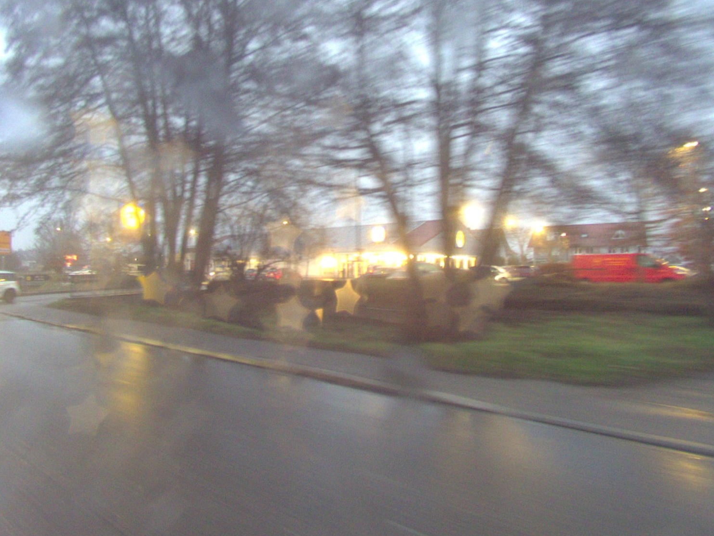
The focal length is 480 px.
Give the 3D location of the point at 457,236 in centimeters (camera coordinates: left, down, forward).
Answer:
(-250, -76, 1220)

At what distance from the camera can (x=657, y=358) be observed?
7.08 m

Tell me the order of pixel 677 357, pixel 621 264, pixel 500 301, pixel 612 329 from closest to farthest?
1. pixel 677 357
2. pixel 612 329
3. pixel 500 301
4. pixel 621 264

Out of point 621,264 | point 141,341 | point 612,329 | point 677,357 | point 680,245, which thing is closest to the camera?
point 677,357

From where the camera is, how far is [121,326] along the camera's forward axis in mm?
12642

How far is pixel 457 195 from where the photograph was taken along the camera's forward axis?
40.6 feet

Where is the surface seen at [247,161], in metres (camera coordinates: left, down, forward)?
(2.13, -1.99, 9.15)

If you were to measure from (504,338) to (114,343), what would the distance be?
8241mm

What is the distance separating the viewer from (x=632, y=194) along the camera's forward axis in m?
7.40

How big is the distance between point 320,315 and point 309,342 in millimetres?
3298

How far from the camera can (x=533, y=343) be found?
27.8 feet

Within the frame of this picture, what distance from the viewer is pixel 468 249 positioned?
11.3 meters

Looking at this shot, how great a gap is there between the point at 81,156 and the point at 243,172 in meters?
9.46

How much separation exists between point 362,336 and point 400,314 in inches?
62.4

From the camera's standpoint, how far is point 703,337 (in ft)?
27.4

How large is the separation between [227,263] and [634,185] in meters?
21.3

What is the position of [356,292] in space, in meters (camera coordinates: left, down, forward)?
(0.03, 0.82, 17.08)

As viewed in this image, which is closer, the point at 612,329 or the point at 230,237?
the point at 612,329

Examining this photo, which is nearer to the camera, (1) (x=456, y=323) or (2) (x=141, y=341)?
(2) (x=141, y=341)

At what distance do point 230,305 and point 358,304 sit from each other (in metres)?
8.31

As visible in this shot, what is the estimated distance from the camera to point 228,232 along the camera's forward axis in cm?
2606

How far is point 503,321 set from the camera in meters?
12.6
